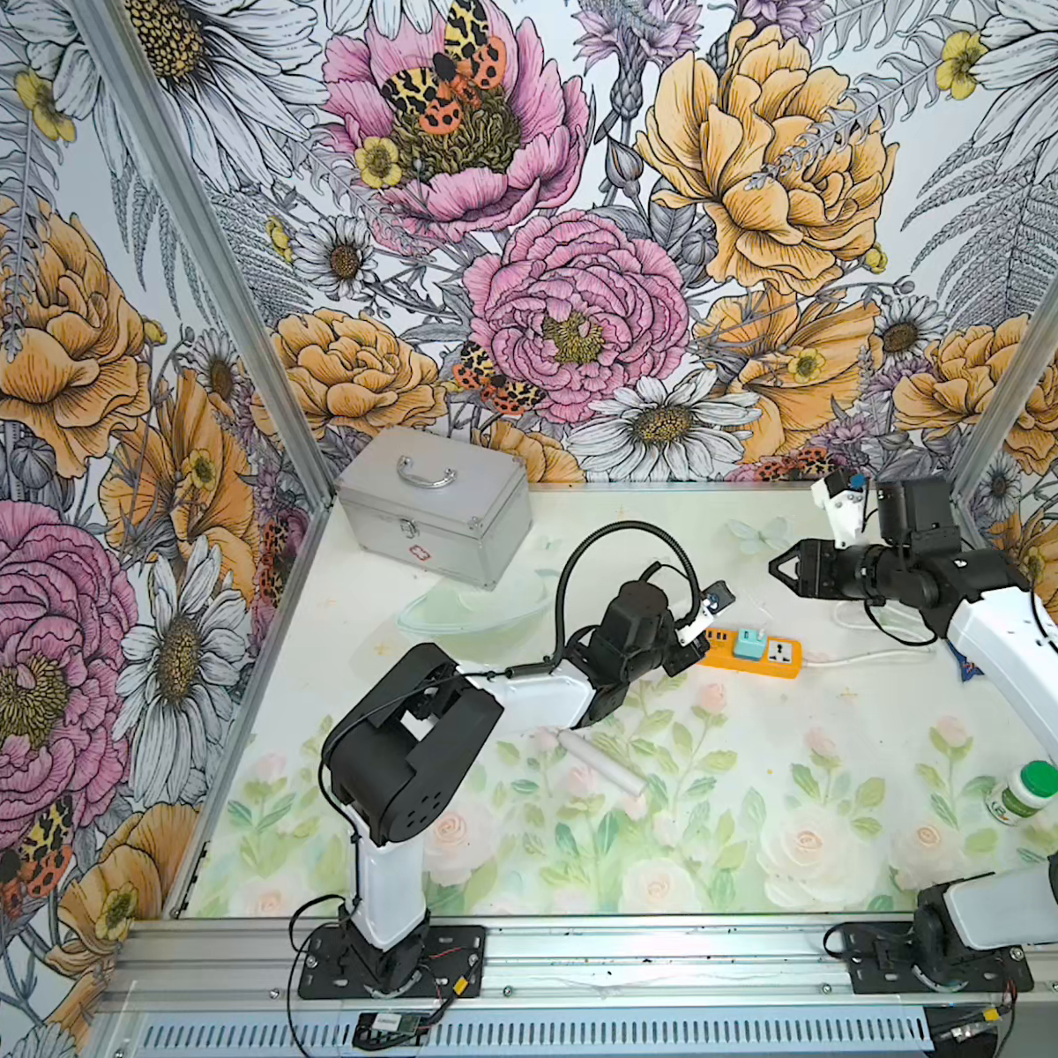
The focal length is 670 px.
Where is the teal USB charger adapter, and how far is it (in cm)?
(751, 647), 94.5 cm
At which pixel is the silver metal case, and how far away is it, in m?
(461, 513), 0.993 m
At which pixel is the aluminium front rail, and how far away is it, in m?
(569, 989), 0.742 m
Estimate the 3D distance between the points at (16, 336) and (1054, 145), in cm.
116.8
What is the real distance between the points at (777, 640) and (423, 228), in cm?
76.5
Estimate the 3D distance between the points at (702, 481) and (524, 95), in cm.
69.0
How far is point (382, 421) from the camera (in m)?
1.148
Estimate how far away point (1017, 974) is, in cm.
74.1
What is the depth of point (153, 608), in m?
0.822
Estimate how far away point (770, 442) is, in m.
1.205
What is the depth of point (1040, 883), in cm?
52.1
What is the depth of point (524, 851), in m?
0.835
